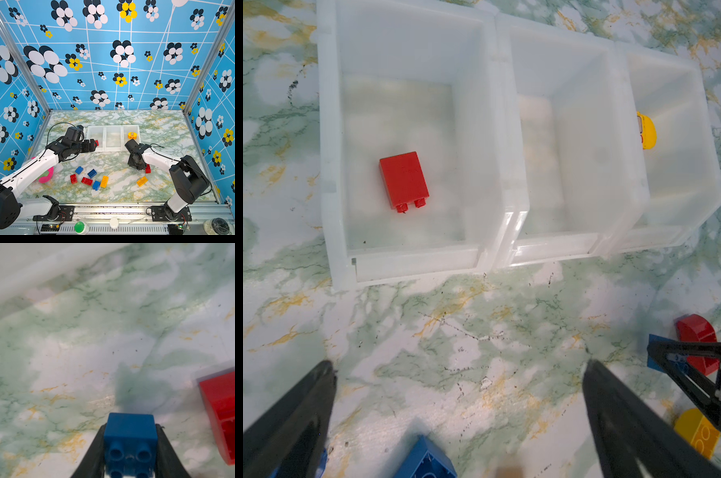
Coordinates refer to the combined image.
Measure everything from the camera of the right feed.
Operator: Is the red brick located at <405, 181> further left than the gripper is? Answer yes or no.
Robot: Yes
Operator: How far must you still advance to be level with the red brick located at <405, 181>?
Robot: Roughly 154 mm
